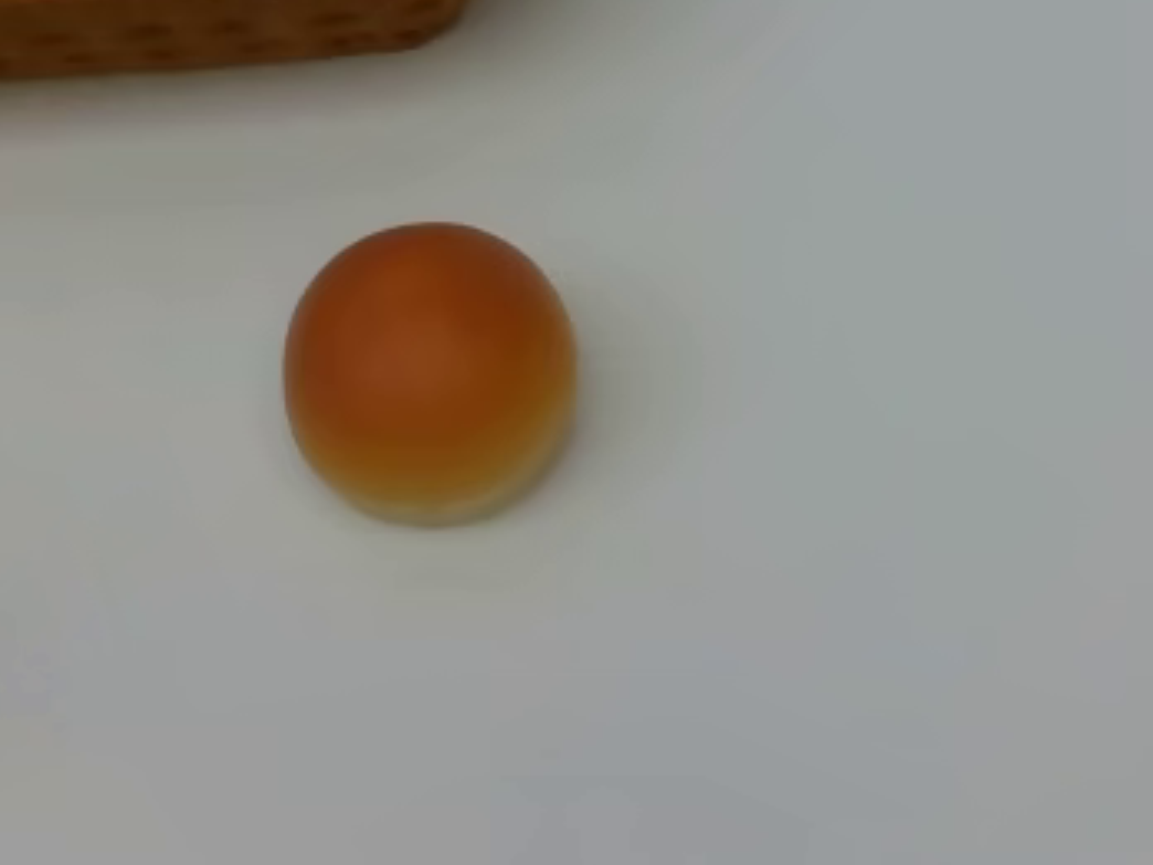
Query: Is the peach-like fruit small enough across to fit a 10 centimetres opening? Reply YES or NO.
Result: YES
